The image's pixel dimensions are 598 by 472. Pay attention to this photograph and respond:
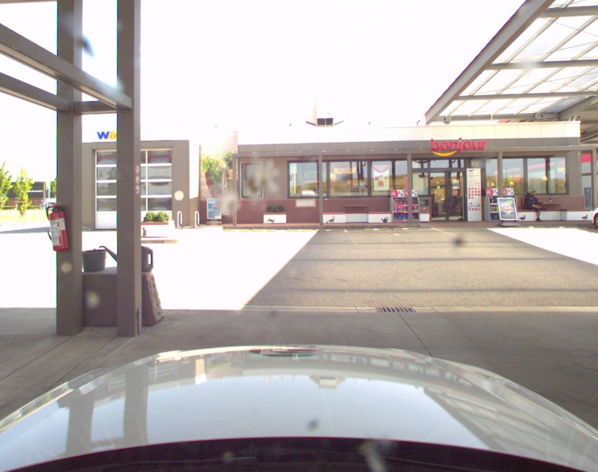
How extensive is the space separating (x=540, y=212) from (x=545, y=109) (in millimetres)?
4480

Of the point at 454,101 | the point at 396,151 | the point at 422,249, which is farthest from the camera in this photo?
the point at 454,101

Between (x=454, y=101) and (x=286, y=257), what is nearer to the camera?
(x=286, y=257)

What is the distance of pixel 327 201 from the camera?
18.6 m

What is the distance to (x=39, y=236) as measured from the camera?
15.0 m

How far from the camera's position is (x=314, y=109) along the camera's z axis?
20.8 metres

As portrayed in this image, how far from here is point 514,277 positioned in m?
7.40

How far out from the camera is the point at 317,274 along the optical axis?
786cm

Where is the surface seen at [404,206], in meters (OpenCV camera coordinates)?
(4.65, -1.36, 18.21)

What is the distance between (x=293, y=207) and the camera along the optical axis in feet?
61.4

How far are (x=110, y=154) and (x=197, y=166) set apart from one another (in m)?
5.43

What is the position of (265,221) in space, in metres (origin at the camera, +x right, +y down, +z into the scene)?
(-1.55, -0.68, 18.30)

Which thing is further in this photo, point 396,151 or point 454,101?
point 454,101

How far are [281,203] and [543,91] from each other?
11.3 metres

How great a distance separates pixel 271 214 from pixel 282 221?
1.98 ft

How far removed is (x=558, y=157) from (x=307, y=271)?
1764cm

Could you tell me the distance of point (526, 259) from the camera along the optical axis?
937 centimetres

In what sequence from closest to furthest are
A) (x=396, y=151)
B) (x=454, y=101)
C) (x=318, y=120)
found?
1. (x=396, y=151)
2. (x=454, y=101)
3. (x=318, y=120)

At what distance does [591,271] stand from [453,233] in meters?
6.79

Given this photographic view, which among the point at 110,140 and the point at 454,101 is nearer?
the point at 110,140

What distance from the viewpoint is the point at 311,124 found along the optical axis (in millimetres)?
21546

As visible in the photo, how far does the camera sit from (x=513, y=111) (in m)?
18.3

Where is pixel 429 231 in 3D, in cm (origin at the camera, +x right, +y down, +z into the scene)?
(479, -23, 1543)
